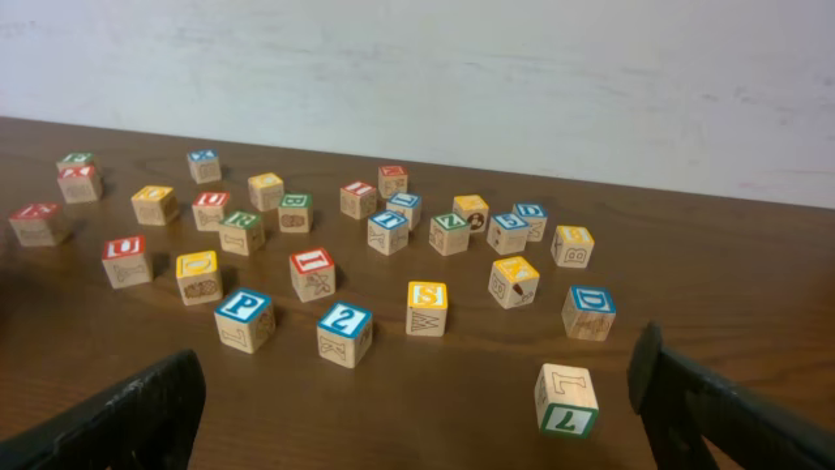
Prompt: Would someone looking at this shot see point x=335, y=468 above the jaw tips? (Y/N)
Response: N

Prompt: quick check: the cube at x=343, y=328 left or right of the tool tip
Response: left

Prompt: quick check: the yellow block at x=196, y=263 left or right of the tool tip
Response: left

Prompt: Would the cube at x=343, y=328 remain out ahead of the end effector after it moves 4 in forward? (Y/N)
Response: Y

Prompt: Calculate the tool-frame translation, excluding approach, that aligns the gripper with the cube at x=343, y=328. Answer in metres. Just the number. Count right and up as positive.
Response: (-0.049, -0.109)

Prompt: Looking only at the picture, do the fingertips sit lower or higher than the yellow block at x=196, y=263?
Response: lower

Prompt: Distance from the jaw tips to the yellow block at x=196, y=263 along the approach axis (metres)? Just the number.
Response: 0.226

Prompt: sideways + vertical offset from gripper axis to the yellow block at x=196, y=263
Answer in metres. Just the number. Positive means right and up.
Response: (-0.177, -0.092)

